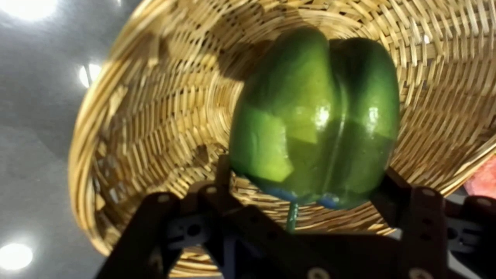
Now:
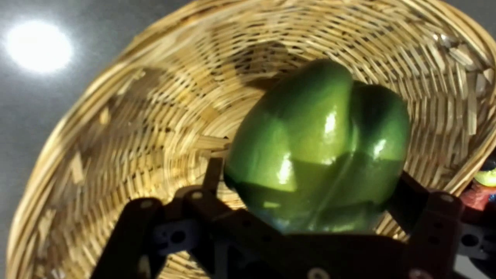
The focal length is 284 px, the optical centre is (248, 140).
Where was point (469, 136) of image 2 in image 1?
out of view
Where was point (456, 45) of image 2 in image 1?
out of view
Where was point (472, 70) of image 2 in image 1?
out of view
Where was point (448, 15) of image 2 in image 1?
out of view
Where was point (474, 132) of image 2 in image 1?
out of view
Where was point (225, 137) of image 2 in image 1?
hidden
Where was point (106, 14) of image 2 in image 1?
out of view
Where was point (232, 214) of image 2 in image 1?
on the gripper
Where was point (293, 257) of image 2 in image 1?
on the gripper
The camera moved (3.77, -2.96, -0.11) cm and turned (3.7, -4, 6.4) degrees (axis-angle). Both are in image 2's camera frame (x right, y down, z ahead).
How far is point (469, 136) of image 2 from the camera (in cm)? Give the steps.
Same point in image 1: out of view, so can't triangulate
Estimated depth ≈ 14.7 cm
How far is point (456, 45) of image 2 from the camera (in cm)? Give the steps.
Same point in image 1: out of view, so can't triangulate
Estimated depth ≈ 13.1 cm
